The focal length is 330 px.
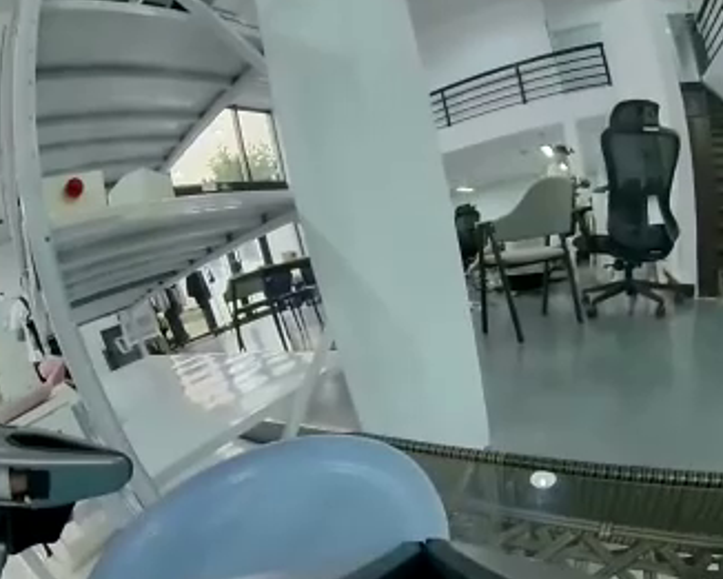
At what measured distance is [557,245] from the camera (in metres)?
1.77

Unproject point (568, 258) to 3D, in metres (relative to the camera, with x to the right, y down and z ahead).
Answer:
(1.103, -0.218, 1.637)

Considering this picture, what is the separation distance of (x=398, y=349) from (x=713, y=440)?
84.6 cm

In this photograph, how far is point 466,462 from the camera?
0.25 metres

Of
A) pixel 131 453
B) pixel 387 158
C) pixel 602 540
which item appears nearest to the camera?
pixel 602 540

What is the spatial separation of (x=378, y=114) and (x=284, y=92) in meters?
0.19

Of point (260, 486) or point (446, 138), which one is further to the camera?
point (446, 138)

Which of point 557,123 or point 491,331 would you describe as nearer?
point 491,331

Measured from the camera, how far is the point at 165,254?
100.4cm

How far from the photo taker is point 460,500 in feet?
0.69

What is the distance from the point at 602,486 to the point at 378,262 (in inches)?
20.07

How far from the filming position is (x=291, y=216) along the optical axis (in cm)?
91.5

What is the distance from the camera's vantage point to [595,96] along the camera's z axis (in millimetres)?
4617

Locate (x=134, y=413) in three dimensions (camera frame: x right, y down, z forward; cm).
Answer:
(-67.7, 31.9, 87.2)

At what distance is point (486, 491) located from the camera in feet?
0.68

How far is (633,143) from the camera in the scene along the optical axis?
137.1 centimetres

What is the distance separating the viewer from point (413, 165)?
0.68 m

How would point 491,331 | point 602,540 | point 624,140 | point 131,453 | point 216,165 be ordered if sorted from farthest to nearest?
point 216,165 → point 491,331 → point 624,140 → point 131,453 → point 602,540

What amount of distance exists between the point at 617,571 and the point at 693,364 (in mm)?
1300

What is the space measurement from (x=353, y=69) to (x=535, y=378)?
1.13 metres

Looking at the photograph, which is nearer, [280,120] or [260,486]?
[260,486]

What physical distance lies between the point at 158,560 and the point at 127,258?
902 mm

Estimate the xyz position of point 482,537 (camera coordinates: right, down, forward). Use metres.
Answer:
(0.075, 0.160, 0.168)
